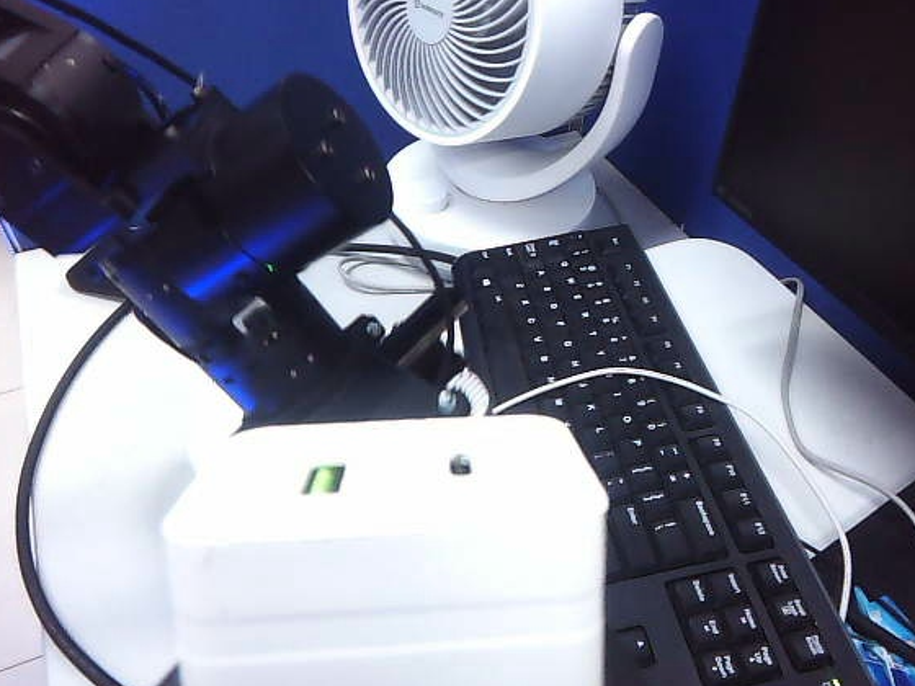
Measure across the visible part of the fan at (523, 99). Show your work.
Physical span ≈ 21.4 cm
Endpoints: (379, 99), (646, 99)
Span in the image = 646 - 379 = 267 px
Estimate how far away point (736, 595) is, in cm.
39.1
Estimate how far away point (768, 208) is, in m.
0.433
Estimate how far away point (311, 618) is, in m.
0.068
